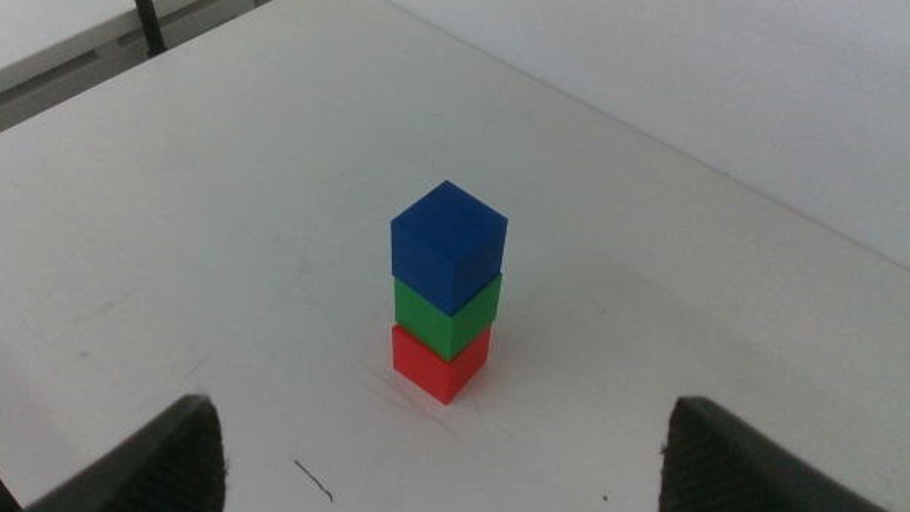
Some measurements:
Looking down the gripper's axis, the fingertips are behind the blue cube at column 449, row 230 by 293 mm.
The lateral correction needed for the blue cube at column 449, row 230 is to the right.
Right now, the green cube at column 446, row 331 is 337 mm from the gripper tips.
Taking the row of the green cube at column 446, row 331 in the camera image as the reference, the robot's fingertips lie below it.
